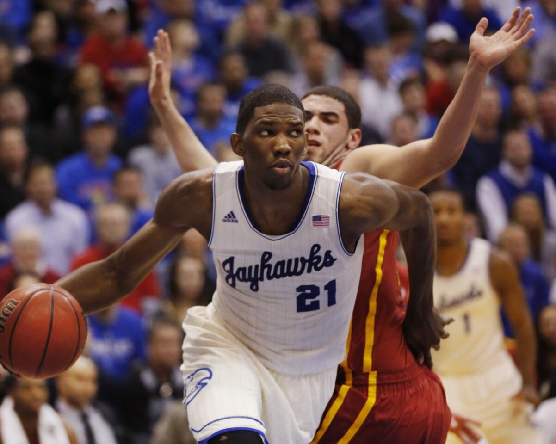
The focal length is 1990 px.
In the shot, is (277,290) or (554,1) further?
(554,1)

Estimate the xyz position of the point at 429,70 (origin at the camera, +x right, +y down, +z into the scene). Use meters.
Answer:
(1.78, -1.78, 23.36)

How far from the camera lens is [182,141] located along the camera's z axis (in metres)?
10.6

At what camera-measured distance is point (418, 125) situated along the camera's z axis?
2077 cm

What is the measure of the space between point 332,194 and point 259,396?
89 cm

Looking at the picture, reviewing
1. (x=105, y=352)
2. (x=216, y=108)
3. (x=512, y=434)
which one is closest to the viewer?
(x=512, y=434)

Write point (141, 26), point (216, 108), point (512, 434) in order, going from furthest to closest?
point (141, 26)
point (216, 108)
point (512, 434)

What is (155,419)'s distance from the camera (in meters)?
14.8

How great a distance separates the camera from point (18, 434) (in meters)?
12.7

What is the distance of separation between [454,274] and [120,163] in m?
5.56

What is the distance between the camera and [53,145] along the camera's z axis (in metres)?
18.9

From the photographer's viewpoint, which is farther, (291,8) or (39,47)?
(291,8)

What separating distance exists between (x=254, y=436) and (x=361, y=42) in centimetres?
1657

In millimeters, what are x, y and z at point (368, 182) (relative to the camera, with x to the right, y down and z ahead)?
(379, -166, 8344)

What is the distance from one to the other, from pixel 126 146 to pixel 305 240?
1131cm

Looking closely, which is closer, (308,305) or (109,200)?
(308,305)

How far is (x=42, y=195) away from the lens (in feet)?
55.6

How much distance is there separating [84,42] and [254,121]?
45.1ft

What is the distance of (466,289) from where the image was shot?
45.1 feet

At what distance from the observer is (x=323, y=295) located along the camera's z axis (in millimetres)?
8430

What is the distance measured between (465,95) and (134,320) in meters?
7.55

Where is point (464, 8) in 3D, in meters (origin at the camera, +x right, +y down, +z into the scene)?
(2.33, -2.66, 24.84)

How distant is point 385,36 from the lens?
81.1ft
